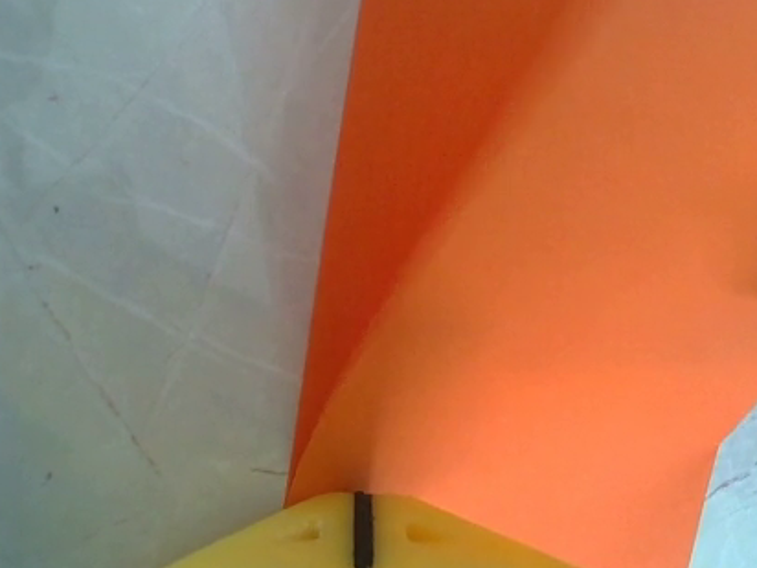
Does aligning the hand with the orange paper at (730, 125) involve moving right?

Yes.

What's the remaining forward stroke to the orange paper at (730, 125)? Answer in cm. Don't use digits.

Four centimetres.

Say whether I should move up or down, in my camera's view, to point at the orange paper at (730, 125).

Up.

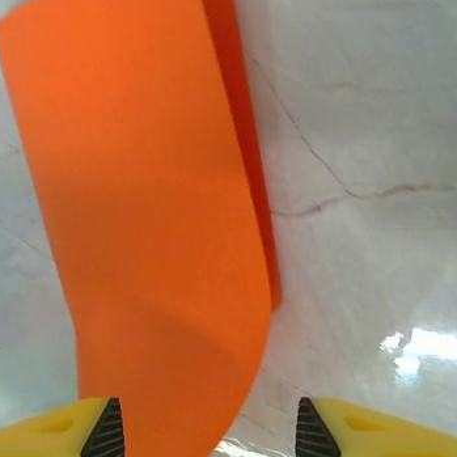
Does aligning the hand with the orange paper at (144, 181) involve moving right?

No.

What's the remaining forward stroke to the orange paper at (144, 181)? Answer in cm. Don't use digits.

Eight centimetres.

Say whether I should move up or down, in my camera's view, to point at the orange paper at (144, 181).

Up.

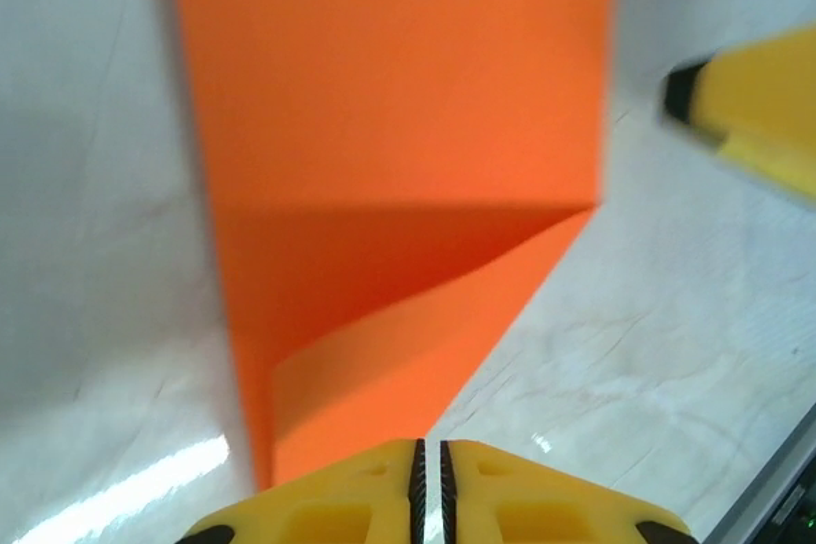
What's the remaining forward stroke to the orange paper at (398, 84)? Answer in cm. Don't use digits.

Eight centimetres.

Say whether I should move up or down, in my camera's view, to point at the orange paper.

Up.

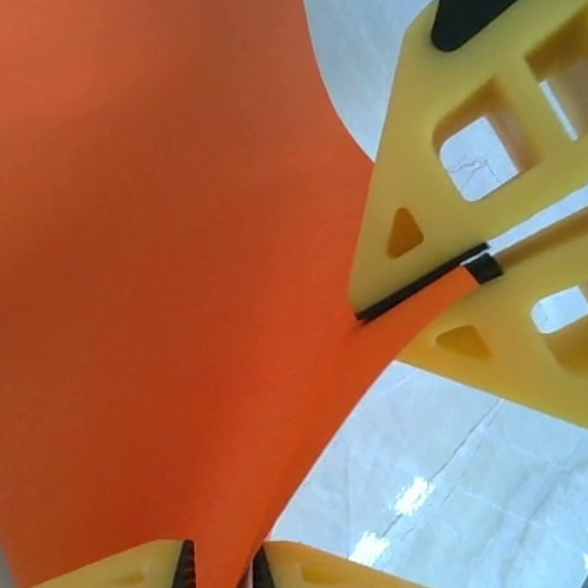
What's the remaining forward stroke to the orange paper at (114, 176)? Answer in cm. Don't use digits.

Five centimetres.

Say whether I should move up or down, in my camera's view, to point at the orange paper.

Up.

